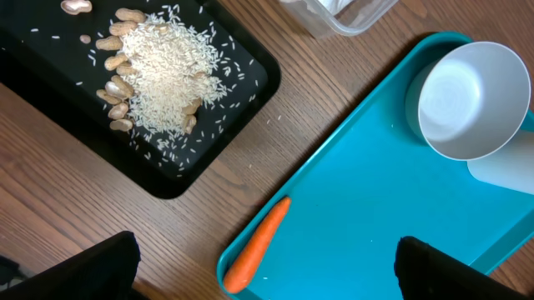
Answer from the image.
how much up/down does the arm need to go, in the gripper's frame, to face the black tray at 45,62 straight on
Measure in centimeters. 3.2 centimetres up
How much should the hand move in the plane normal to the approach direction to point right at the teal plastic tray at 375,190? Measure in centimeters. 13.6 centimetres right and 12.3 centimetres down
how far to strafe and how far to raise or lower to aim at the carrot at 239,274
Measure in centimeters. 3.3 centimetres left and 20.1 centimetres down
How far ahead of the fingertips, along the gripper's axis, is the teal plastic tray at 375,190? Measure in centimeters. 21.2 centimetres
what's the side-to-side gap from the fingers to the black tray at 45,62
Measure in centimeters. 22.9 centimetres left
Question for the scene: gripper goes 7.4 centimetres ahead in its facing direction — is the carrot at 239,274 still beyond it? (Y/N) Y
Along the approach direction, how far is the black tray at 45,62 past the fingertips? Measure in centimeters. 21.6 centimetres
